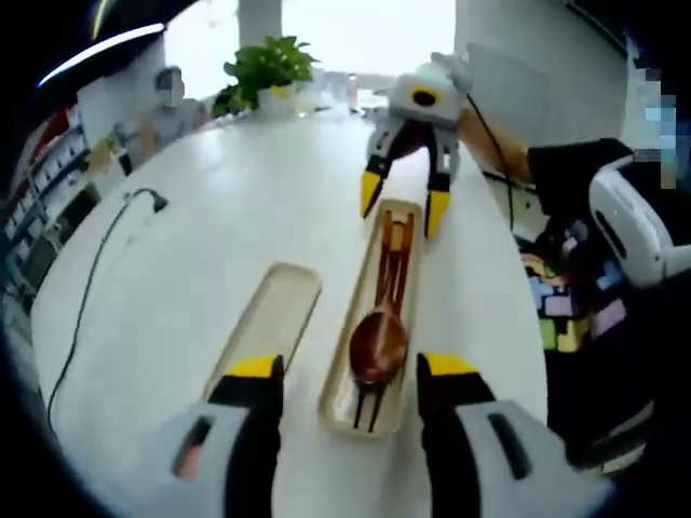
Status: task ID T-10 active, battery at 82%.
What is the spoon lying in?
A long beige case
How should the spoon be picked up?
Grip it gently by the handle
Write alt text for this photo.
Grippers reach toward a wooden spoon and chopsticks in a beige case on a white table.
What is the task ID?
The task ID is T-10.
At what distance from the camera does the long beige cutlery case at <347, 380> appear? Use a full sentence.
The photo places the long beige cutlery case at <347, 380> at a depth of 15.0 centimeters.
